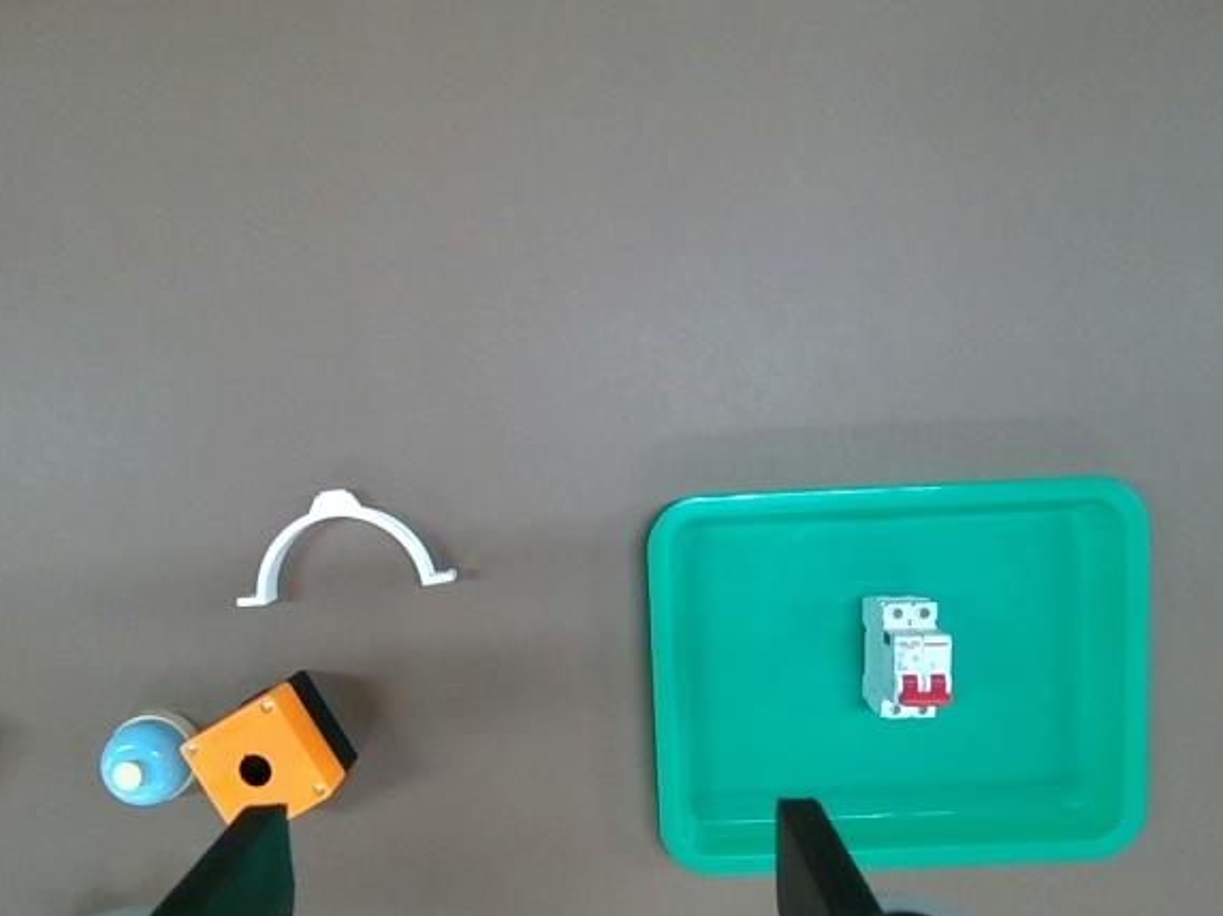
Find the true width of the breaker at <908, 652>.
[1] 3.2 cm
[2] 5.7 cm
2
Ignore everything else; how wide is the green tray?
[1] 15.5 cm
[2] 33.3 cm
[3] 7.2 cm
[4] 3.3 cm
2
